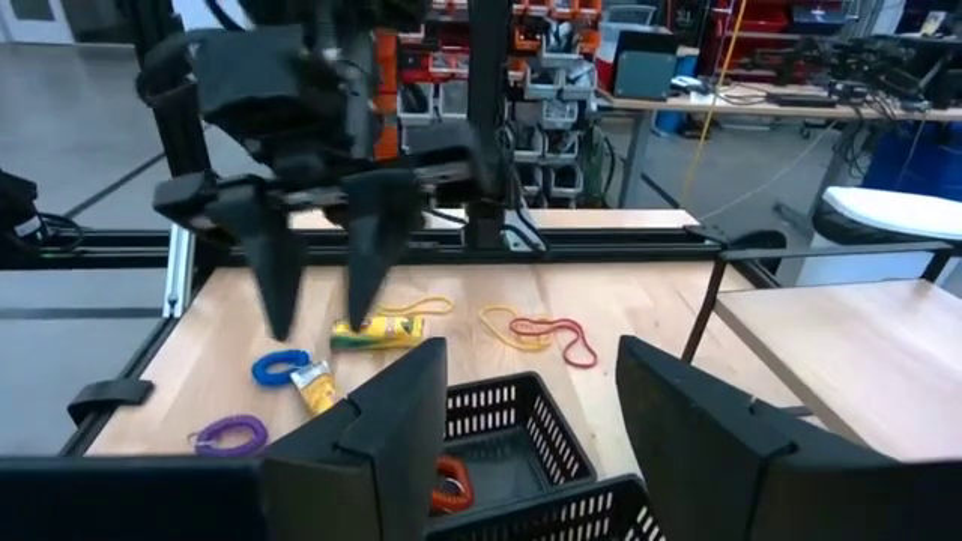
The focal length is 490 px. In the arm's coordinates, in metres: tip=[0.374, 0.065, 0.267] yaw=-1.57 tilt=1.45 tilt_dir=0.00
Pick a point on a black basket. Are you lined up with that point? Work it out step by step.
Black basket: pixel (603, 510)
Spot straight below the gripper: below the image
Gap right in the image ≈ 0.073 m
Gap up in the image ≈ 0.130 m
Image right, in the arm's axes = (cos(yaw), sin(yaw)) = (cos(-1.57), sin(-1.57)) = (0.001, -1.000)
Image up, in the arm's axes = (-sin(yaw), cos(yaw)) = (1.000, 0.001)
Move = gap right × image right + gap up × image up = 0.073 × (0.001, -1.000) + 0.130 × (1.000, 0.001) = (0.130, -0.073) m
New position = tip + move = (0.374, 0.065) + (0.130, -0.073) = (0.504, -0.008) m
Length of the move = √(0.130² + (-0.073)²) = 0.149 m
Lined up (within 0.02 m)? 0.149 ≥ 0.02, so no
